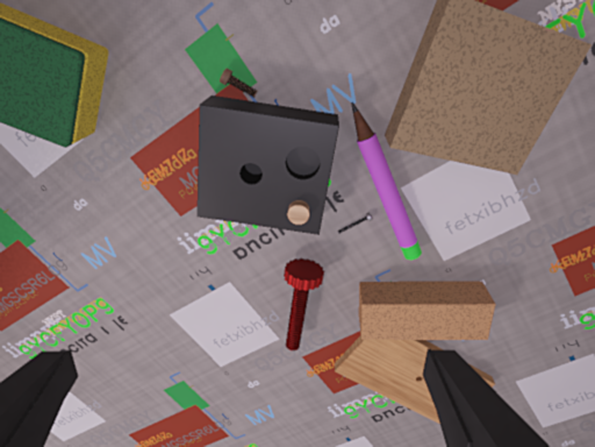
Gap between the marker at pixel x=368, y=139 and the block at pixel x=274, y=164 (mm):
9
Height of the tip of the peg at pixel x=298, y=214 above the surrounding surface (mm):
7
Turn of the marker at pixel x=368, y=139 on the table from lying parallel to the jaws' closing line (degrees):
64
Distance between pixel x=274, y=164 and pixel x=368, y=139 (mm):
60
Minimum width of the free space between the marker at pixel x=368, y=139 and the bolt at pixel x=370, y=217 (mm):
10
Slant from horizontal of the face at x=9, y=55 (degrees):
0
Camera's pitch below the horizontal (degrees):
62
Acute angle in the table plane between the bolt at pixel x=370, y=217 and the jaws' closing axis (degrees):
33
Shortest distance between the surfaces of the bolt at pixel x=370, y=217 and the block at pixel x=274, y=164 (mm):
16
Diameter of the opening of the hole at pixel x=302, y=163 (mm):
21
